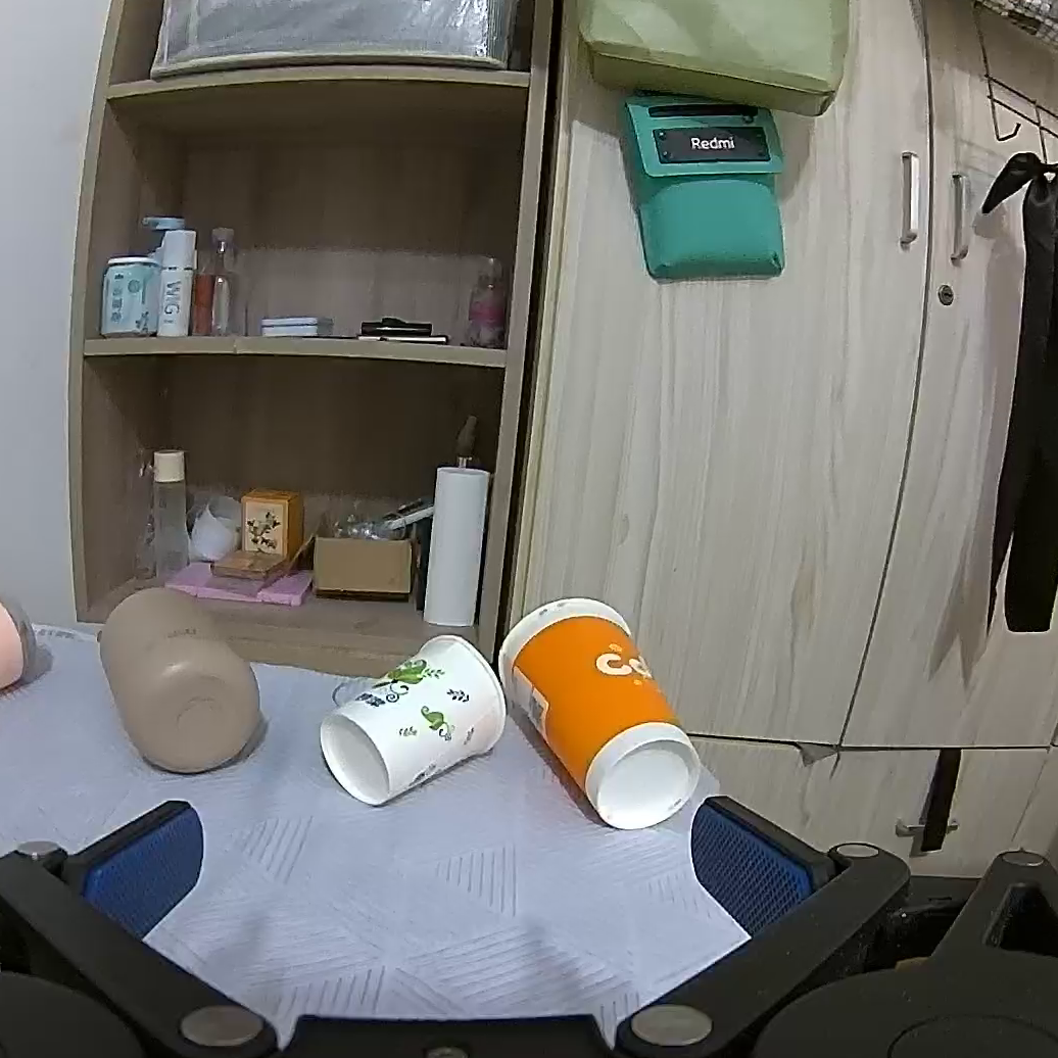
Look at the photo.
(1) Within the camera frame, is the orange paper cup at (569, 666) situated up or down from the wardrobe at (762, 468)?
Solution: down
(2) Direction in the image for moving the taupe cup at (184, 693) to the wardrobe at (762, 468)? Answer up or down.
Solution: up
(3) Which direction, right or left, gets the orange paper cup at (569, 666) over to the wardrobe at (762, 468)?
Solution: right
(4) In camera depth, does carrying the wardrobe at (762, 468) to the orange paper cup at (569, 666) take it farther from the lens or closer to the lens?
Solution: closer
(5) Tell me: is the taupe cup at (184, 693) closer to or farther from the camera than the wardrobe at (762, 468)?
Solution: closer
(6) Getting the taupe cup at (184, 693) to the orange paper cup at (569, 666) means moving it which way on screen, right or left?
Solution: right
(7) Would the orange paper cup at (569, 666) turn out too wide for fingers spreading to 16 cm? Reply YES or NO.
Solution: NO
